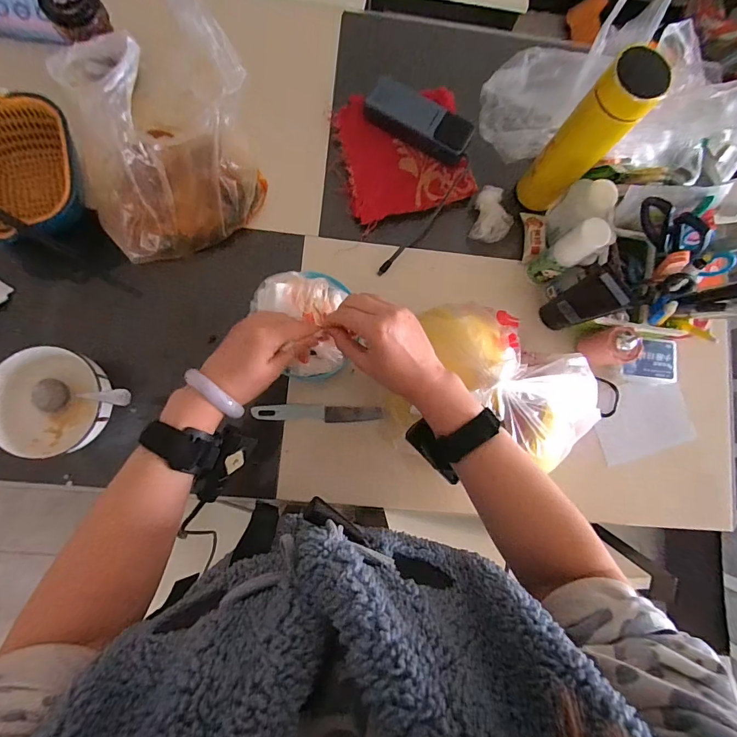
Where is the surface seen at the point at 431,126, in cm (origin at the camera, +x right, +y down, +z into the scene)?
(8.8, -33.7, 56.7)

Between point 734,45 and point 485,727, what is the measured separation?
1758 millimetres

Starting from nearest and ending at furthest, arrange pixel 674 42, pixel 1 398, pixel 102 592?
pixel 102 592 < pixel 1 398 < pixel 674 42

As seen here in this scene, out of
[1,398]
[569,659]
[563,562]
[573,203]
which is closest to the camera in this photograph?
[569,659]

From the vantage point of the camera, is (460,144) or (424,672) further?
(460,144)

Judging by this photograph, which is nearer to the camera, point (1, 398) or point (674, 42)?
point (1, 398)

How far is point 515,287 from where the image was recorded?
2.060 ft

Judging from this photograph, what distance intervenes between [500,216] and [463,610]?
513 millimetres

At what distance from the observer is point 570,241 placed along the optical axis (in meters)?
0.497

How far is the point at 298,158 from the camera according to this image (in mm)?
599

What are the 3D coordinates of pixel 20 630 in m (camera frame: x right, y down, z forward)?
(-0.226, 0.170, 0.264)

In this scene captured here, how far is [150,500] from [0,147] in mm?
556

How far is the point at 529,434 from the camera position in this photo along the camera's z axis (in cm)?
43.6

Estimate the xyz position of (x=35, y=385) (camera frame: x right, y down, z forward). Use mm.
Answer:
(-409, 21, 500)

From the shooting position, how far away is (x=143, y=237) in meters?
0.510

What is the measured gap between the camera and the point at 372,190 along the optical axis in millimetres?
594

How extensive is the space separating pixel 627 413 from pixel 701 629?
1.068 m

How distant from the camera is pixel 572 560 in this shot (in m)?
0.315

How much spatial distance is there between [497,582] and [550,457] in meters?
0.232

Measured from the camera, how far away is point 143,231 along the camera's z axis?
505mm

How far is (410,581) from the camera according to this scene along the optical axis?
0.252 m

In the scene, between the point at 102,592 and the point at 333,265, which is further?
the point at 333,265

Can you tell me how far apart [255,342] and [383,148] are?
0.405 m
